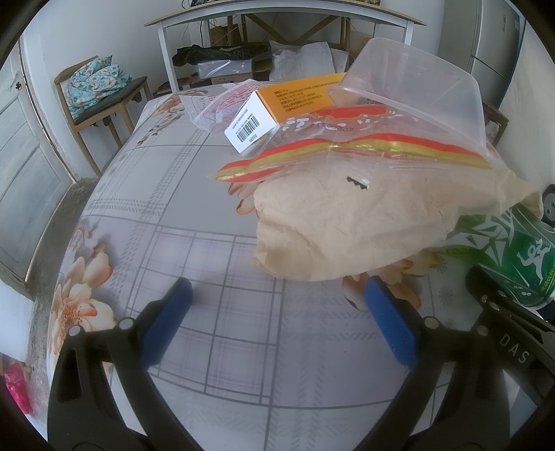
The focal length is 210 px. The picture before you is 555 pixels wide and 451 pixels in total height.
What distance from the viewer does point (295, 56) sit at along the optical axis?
99.9 centimetres

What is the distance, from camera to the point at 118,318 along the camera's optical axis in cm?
9.8

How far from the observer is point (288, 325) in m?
0.105

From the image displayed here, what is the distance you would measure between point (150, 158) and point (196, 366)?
0.194 metres

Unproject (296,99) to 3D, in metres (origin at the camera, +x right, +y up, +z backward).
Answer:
(0.012, 0.085, -0.131)

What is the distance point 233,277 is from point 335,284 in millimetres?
60

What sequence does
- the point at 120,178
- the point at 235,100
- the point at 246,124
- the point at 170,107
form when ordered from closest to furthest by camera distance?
the point at 246,124
the point at 120,178
the point at 235,100
the point at 170,107

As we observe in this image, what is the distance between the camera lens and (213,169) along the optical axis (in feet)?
0.567

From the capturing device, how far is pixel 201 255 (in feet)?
0.418

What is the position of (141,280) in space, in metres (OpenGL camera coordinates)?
(-0.090, -0.038, -0.115)

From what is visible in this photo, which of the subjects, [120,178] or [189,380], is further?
[120,178]

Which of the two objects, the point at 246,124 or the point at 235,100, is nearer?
the point at 246,124

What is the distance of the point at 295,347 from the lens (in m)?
0.098

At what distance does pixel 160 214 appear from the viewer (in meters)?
0.145

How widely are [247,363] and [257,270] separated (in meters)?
0.055

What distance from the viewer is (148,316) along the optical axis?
0.215ft

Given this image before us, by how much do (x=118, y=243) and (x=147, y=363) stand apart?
11.6 centimetres

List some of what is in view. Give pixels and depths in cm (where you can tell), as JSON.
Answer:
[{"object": "crumpled tan paper", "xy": [364, 219]}, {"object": "orange box", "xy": [278, 104], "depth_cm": 12.5}, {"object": "clear plastic tub", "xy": [416, 80]}]
